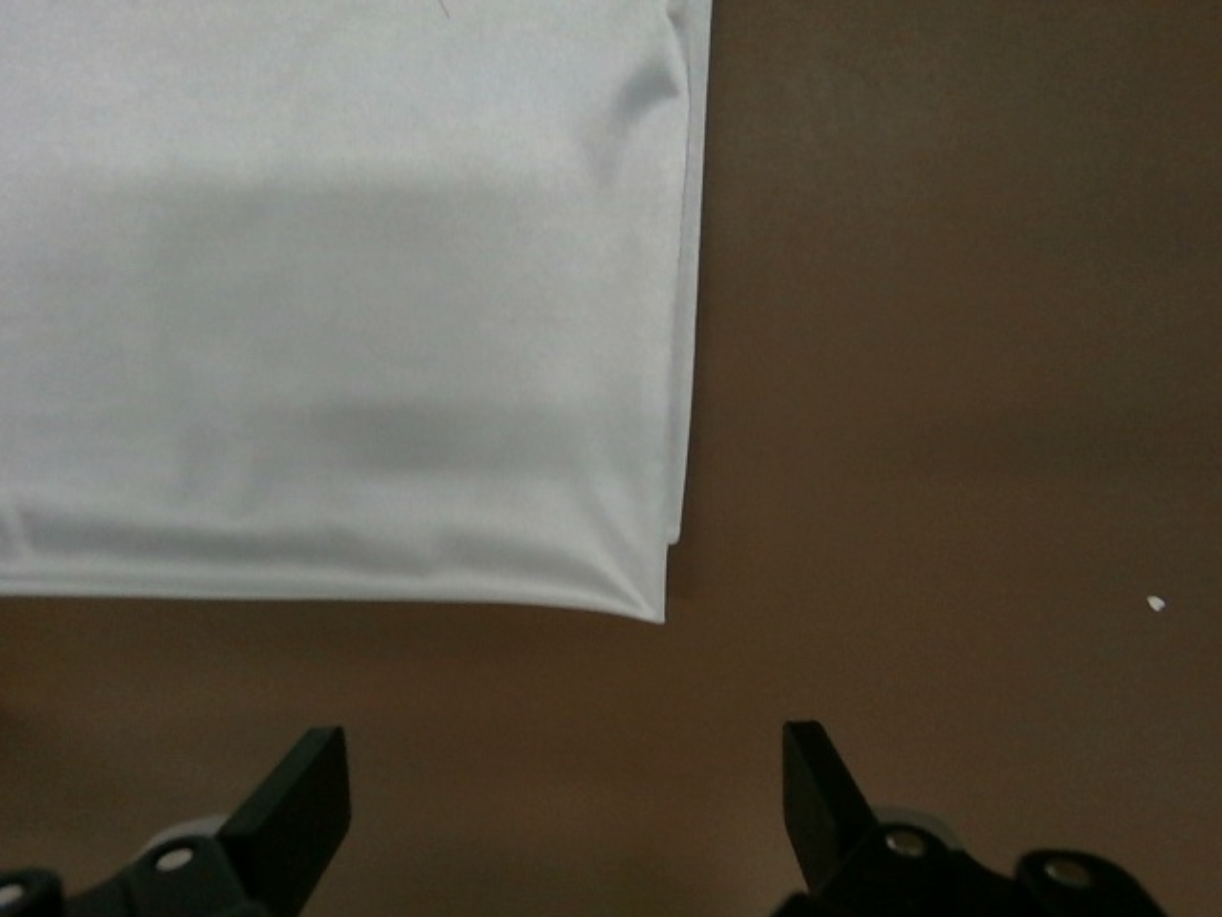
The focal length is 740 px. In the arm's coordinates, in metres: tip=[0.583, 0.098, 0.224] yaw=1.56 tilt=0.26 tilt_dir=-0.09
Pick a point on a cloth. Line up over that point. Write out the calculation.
Cloth: at (350, 262)
Going straight down, the gripper lands at: (597, 418)
Error right in the image ≈ -0.114 m
Error up in the image ≈ 0.076 m
Image right, in the arm's axes = (cos(yaw), sin(yaw)) = (cos(1.56), sin(1.56)) = (0.011, 1.000)
Image up, in the arm's axes = (-sin(yaw), cos(yaw)) = (-1.000, 0.011)
Move = error right × image right + error up × image up = -0.114 × (0.011, 1.000) + 0.076 × (-1.000, 0.011) = (-0.077, -0.113) m
Goal = tip + move = (0.583, 0.098) + (-0.077, -0.113) = (0.506, -0.015) m
Distance to move = √((-0.077)² + (-0.113)²) = 0.137 m
Lined up already (within 0.02 m)? 0.137 ≥ 0.02, so no
